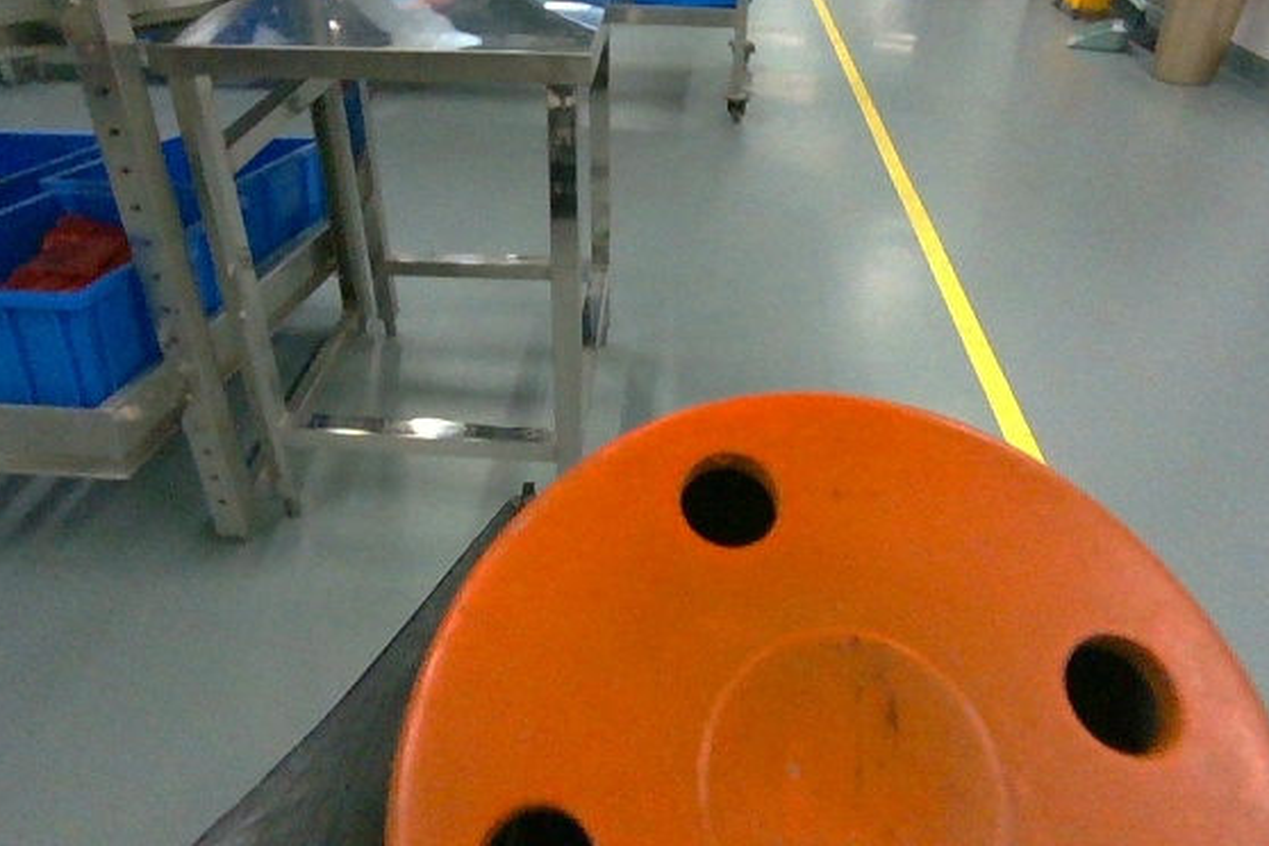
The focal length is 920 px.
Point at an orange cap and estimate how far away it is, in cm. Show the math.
Position in the image: (851, 644)
Endpoints: (446, 619), (1208, 619)
Span in the image = 1208 - 446 = 762 px
Actual span: about 6.1 cm
Depth = focal length * actual span / span in the image = 920 * 6.1 / 762 = 7.4 cm
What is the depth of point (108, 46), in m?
1.053
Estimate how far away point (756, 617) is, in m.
0.074
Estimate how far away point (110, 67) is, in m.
1.065
